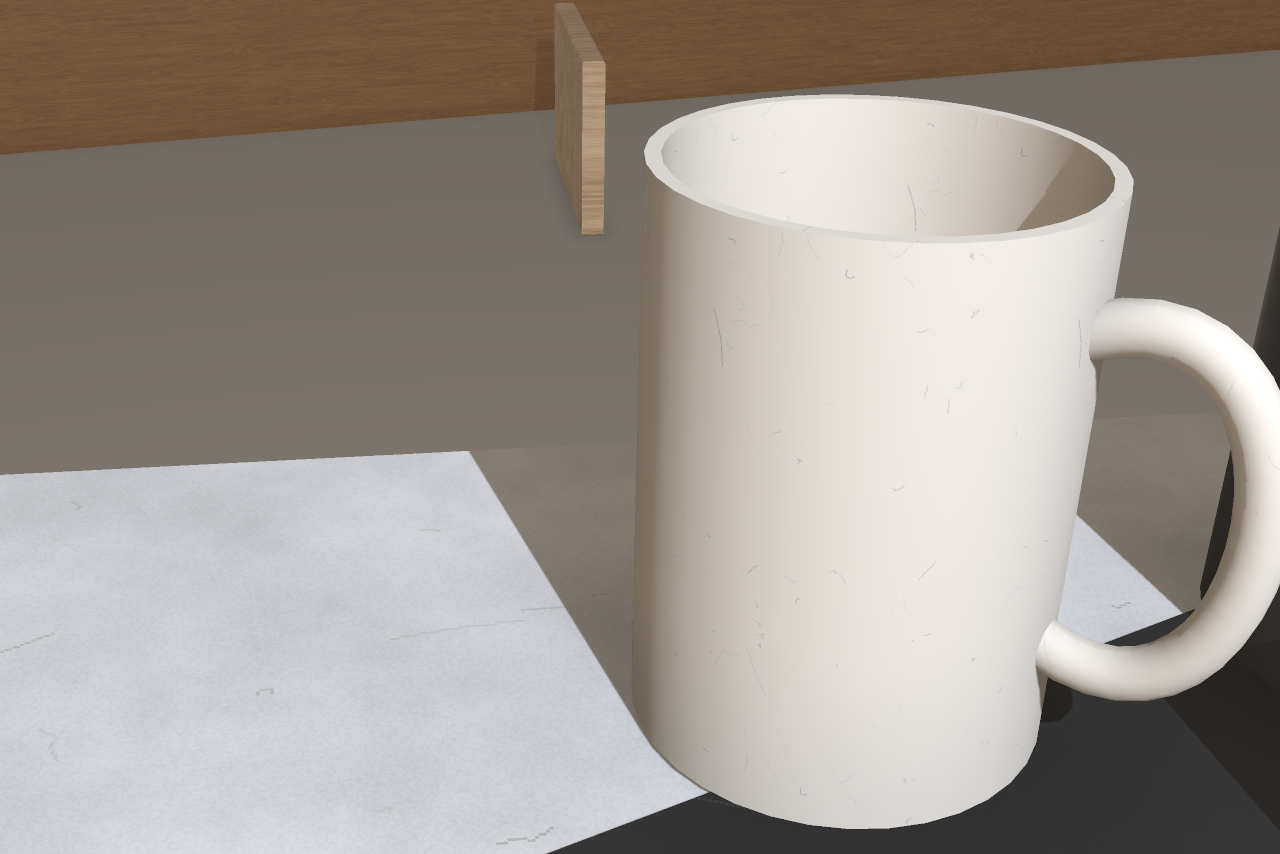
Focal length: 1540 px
distance from camera to the mug at <895, 450>?
Answer:
24.7 cm
distance from camera to point <632, 447>?
Answer:
41.6 cm
distance from camera to point <424, 43>?
Answer:
355.0 cm
distance from camera to point <991, 476>?
Answer:
25.3 cm
distance from camera to point <1139, 381>?
Answer:
242.8 cm
distance from camera to point <564, 475>?
Answer:
40.2 cm
Depth ordering question: point <1073, 610> in front of point <729, 276> relative to the camera?
Answer:
No
Q: distance between the mug at <895, 450> and point <991, 476>?
Answer:
1.8 cm
